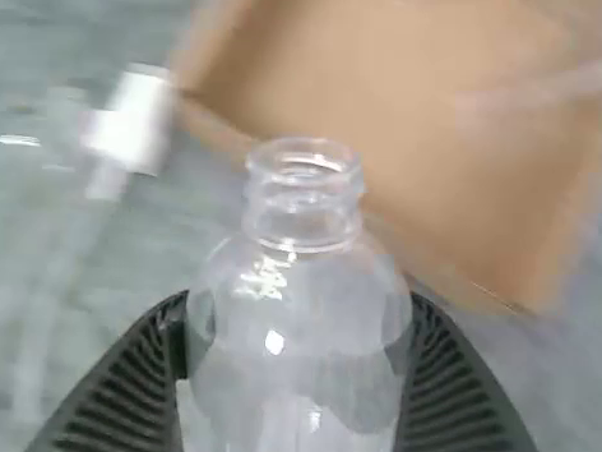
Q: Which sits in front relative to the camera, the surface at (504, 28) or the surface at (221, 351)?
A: the surface at (221, 351)
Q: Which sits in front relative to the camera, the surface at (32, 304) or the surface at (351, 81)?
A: the surface at (32, 304)
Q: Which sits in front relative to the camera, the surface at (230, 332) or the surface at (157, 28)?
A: the surface at (230, 332)
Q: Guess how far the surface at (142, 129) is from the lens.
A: 25.6 centimetres
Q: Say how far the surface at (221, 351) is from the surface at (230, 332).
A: 0.4 centimetres
